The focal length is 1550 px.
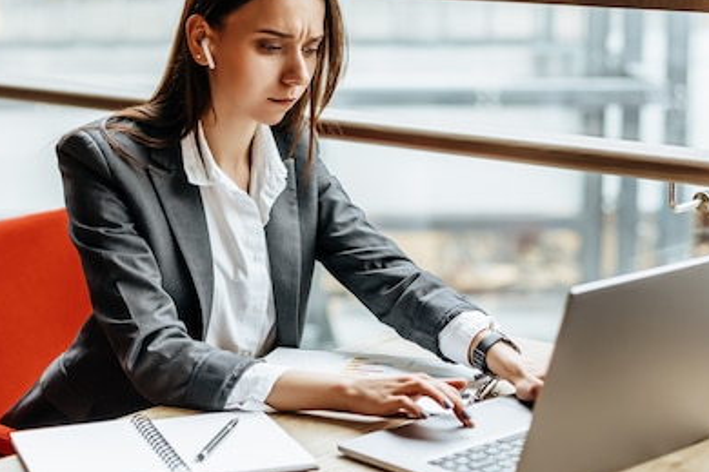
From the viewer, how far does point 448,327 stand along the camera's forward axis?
214 cm

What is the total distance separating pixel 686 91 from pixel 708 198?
538 inches

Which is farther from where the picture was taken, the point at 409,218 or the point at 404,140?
the point at 409,218

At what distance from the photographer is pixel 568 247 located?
15241mm

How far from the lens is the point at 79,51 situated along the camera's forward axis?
47.4 ft

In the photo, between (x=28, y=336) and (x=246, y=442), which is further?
(x=28, y=336)

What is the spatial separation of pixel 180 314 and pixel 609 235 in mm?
13693

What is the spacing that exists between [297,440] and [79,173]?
0.56 meters

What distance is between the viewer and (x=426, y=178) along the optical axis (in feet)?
51.2

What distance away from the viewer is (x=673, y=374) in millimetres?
1706

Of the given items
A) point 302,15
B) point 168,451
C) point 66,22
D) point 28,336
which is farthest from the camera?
point 66,22

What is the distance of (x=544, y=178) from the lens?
1549cm

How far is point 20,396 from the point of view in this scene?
2557 millimetres

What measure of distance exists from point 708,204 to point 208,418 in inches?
35.9

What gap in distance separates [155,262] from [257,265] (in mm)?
185

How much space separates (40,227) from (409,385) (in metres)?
0.99

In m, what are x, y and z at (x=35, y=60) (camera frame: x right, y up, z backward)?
(-3.00, 1.65, -14.58)

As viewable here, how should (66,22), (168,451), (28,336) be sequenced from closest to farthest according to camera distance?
(168,451) < (28,336) < (66,22)

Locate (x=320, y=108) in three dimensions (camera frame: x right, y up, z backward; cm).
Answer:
(-5, 19, -236)

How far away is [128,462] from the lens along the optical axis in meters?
1.68

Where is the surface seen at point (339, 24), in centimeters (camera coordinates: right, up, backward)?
(-2, 31, -225)

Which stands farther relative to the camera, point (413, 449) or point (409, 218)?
point (409, 218)

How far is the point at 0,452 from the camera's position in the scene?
2125mm
